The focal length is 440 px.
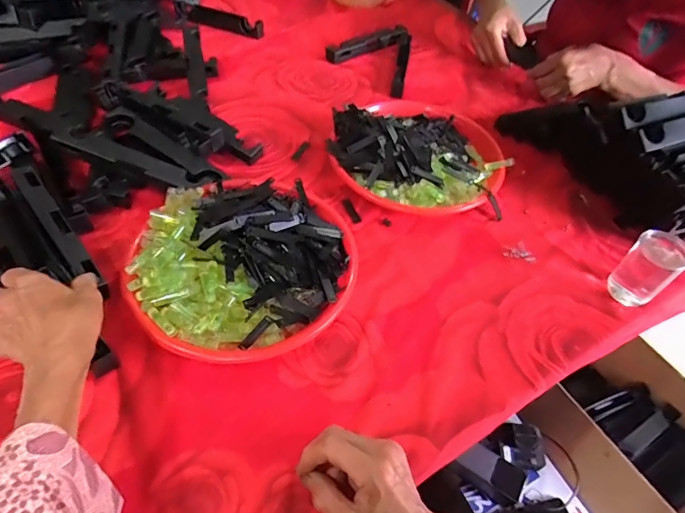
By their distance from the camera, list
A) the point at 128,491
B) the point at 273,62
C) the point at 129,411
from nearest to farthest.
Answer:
the point at 128,491
the point at 129,411
the point at 273,62

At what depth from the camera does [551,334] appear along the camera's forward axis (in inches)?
19.76

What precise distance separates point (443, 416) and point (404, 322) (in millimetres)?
107

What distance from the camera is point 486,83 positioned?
31.98 inches

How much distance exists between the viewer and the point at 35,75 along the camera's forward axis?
0.740 meters

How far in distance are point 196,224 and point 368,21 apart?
0.695 m

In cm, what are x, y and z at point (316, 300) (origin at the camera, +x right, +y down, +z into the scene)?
(-2.7, 4.7, 46.9)

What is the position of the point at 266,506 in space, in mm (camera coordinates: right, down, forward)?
(-64, 210, 370)

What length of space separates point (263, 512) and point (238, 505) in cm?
2.1

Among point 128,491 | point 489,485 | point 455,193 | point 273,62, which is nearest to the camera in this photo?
point 128,491

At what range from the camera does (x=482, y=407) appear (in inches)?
17.53

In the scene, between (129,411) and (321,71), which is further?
(321,71)

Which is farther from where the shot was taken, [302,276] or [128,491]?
[302,276]

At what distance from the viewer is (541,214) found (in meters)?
0.620

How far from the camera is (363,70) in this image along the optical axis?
2.698 feet

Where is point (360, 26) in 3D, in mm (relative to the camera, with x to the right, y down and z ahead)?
(38, -492, 942)

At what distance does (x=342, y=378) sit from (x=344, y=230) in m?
0.179

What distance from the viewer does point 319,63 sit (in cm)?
83.3

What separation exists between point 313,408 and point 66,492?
0.203m

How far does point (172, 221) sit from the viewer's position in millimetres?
505

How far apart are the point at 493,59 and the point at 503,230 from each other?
39.3 centimetres

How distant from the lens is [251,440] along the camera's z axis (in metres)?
0.397
